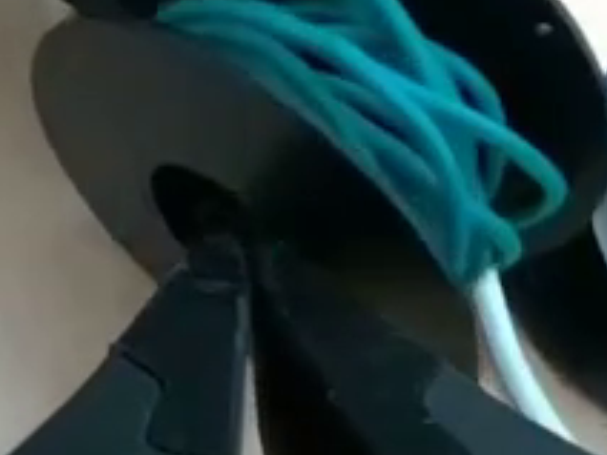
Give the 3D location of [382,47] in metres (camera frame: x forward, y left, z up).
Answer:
(0.117, -0.010, 0.023)

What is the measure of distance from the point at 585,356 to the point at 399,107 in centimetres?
8.1

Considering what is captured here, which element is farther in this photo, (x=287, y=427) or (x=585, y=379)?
(x=585, y=379)

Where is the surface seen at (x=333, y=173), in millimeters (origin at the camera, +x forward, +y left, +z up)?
(100, -3, 6)

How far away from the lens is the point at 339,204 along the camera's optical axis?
0.337 ft

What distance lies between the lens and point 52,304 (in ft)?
0.47

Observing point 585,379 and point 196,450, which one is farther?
point 585,379

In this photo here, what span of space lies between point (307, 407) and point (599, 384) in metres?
0.11

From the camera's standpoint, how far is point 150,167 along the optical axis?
0.404 ft

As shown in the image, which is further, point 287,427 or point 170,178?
point 170,178

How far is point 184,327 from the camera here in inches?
3.16

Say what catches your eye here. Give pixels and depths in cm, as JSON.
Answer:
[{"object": "black spool", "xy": [230, 127], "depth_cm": 10.6}]

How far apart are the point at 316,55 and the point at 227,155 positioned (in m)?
0.02

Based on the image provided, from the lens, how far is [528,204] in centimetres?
12.1

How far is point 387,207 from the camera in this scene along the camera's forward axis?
0.10m

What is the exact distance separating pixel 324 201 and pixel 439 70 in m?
0.02

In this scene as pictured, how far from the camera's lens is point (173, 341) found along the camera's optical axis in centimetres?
7.8

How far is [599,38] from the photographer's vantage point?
21.0 centimetres
